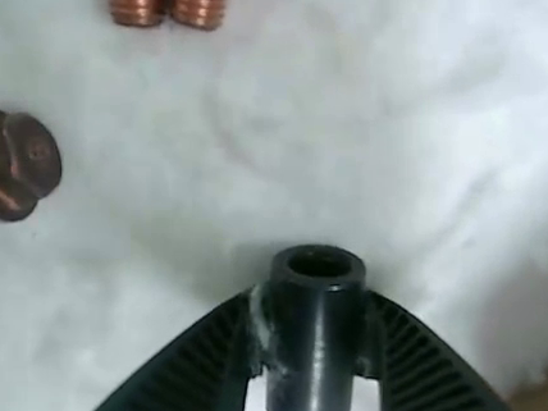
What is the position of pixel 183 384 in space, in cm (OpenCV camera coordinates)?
(-1.6, 3.1, 10.1)

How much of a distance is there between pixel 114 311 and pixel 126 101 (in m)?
0.049

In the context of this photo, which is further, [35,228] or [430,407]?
[35,228]

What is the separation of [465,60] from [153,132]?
64 mm

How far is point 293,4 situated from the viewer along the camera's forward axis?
0.359 ft

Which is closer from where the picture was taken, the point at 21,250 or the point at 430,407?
the point at 430,407

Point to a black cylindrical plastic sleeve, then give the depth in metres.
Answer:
(315, 352), 0.118 metres

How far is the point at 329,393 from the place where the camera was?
0.122m

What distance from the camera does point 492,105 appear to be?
113 mm

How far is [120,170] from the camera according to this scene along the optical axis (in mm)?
124

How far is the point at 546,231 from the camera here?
0.395 feet

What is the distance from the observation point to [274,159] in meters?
0.121

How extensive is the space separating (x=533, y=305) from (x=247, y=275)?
0.066 m

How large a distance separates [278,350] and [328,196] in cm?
3.4

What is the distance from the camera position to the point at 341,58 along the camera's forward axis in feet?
0.369

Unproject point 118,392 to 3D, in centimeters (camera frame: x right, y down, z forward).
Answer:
(-2.6, 3.1, 9.9)

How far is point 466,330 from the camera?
132mm
